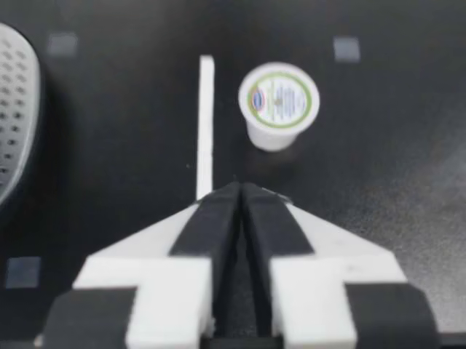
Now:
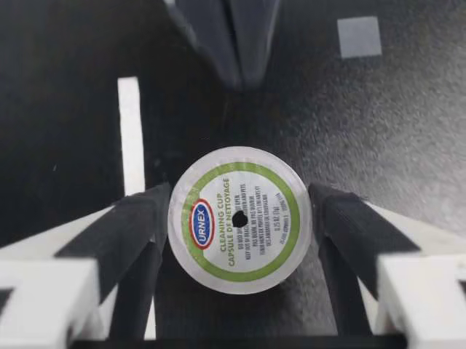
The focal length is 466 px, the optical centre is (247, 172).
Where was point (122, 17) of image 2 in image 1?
[205, 21]
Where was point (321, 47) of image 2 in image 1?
[324, 46]
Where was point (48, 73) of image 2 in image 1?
[158, 45]
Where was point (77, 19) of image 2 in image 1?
[178, 19]
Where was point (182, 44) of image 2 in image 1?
[240, 38]
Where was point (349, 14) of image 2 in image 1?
[341, 31]
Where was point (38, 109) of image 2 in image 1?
[149, 64]
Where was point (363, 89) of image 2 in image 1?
[349, 71]
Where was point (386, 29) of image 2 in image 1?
[363, 40]
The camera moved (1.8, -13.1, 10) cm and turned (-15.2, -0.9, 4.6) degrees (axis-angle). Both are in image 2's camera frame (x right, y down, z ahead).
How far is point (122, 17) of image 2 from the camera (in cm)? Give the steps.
In image 1: (205, 21)
Lens distortion: small
Without the rotation = (205, 21) rotated by (15.2, 0.9, -4.6) degrees = (188, -127)
Parallax in y = -127 - 17 = -144 px
Pixels from centre = -127 - 172 = -299 px
Depth = (focal length * move down - pixels from centre * move ahead) / parallax = (466 * (-13.1) - (-299) * 10) / (-144) = (-6104.6 - (-2990)) / (-144) = -3114.6 / (-144) = 21.6 cm
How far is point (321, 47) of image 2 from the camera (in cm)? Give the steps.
In image 1: (324, 46)
Lens distortion: small
Without the rotation = (324, 46) rotated by (15.2, 0.9, -4.6) degrees = (324, -108)
Parallax in y = -108 - 47 = -155 px
Pixels from centre = -108 - 172 = -280 px
Depth = (focal length * move down - pixels from centre * move ahead) / parallax = (466 * (-13.1) - (-280) * 10) / (-155) = (-6104.6 - (-2800)) / (-155) = -3304.6 / (-155) = 21.3 cm
